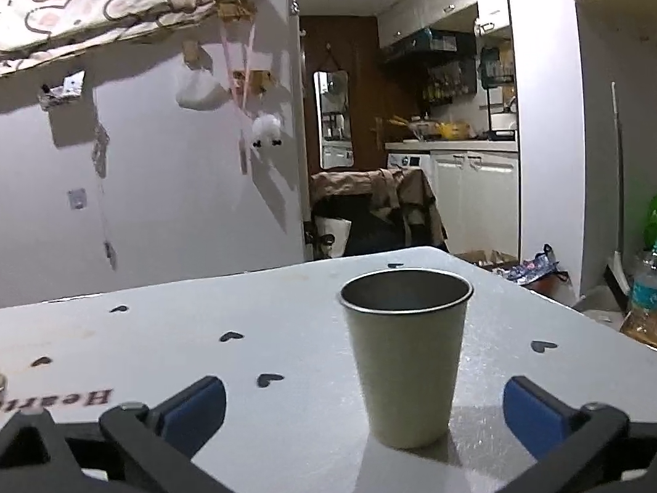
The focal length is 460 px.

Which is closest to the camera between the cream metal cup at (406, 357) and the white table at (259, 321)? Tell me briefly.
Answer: The cream metal cup.
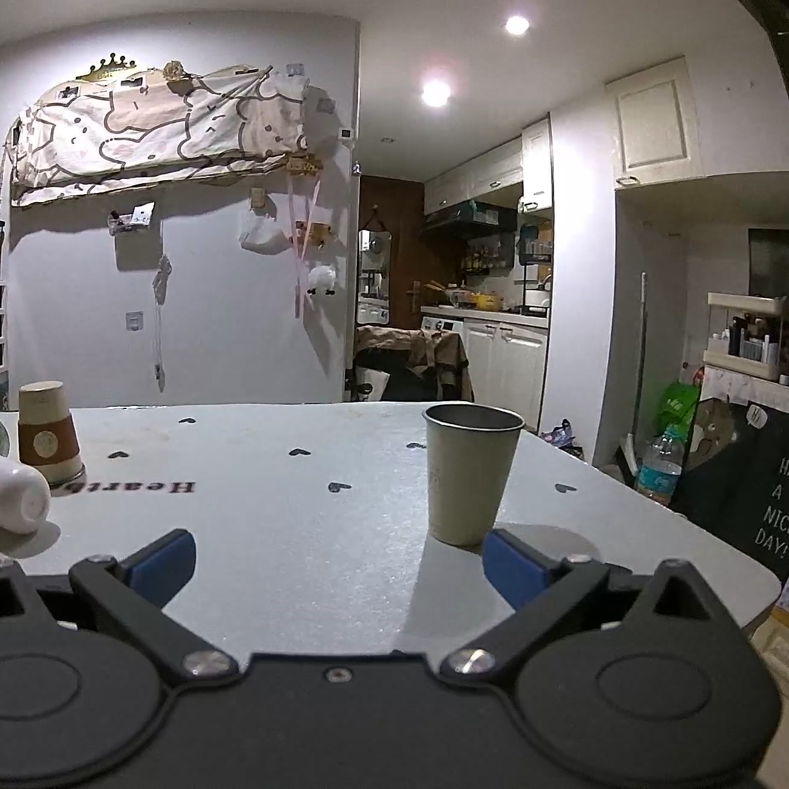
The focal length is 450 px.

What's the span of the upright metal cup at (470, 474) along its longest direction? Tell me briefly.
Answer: 0.122 m or so.
